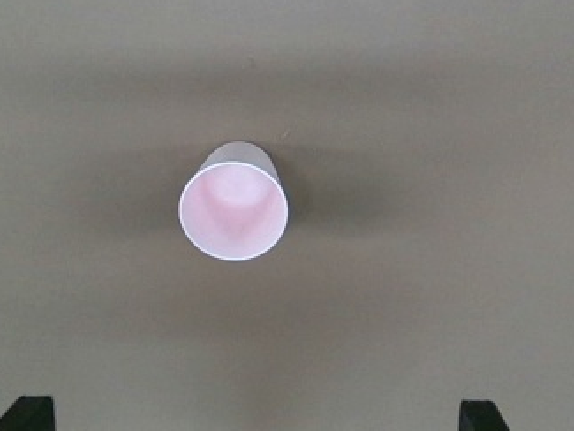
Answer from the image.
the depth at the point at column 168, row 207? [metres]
0.569 m.
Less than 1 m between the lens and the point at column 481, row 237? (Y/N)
Y.
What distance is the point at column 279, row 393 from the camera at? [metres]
0.647 m.
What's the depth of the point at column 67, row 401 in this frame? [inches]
25.4 in.
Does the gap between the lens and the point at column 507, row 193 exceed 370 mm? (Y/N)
Y.
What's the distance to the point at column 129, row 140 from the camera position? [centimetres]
54.5 cm.
